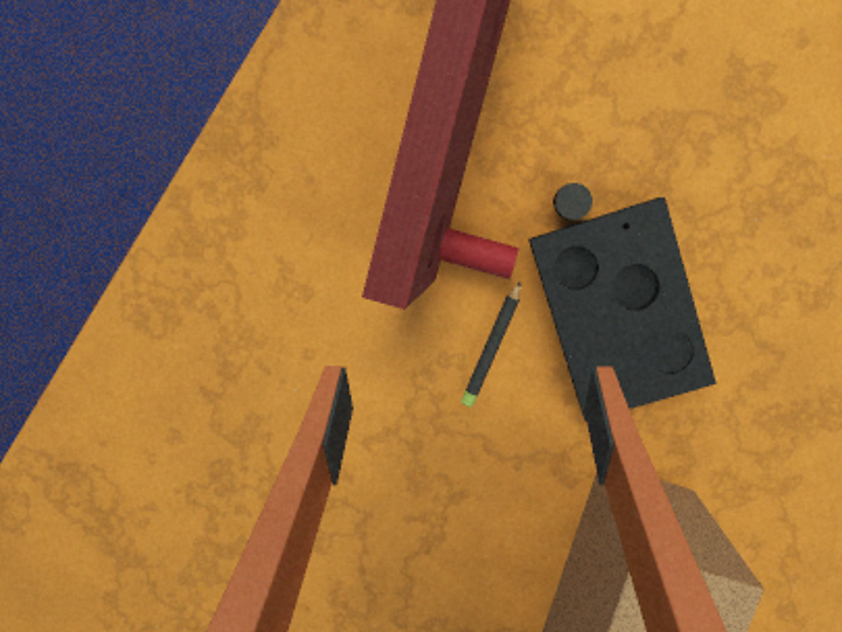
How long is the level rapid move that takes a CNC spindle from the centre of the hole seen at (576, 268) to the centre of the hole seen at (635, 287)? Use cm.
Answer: Approximately 4.1 cm
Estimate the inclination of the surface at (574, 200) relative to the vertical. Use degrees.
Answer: Approximately 90 deg
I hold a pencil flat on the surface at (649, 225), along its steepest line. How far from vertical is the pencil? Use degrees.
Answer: Approximately 90 deg
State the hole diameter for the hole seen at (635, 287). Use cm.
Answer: Approximately 3.1 cm
